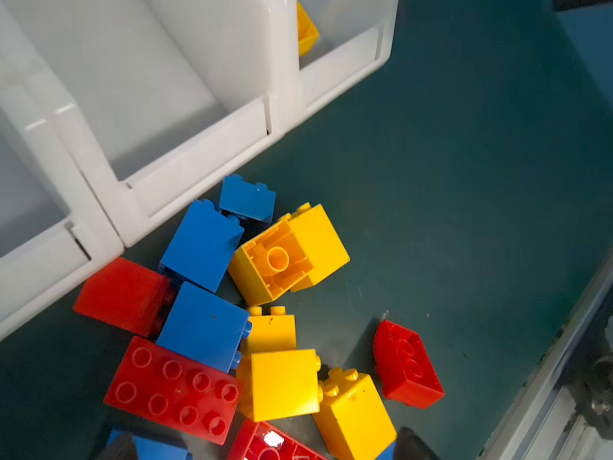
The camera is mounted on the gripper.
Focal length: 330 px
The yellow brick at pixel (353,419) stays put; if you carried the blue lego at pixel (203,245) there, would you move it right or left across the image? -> right
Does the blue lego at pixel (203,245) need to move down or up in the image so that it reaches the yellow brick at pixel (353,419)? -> down
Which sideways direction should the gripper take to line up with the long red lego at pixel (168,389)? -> left
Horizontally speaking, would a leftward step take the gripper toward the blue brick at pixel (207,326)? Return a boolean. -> True
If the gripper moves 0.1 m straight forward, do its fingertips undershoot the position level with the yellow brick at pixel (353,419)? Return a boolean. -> False
